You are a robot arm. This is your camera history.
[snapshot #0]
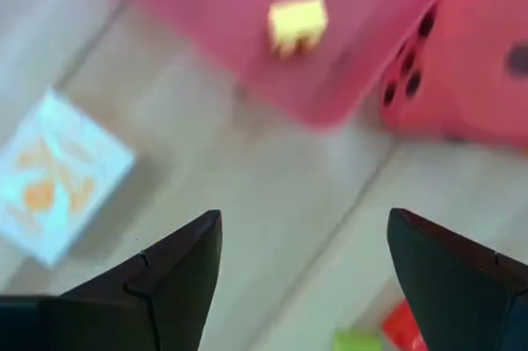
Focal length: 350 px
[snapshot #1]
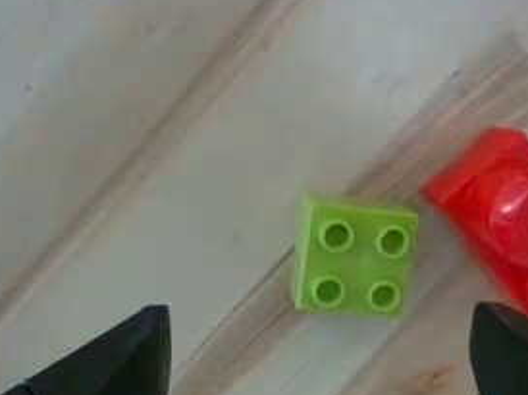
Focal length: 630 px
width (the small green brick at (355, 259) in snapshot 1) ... 3.4 cm
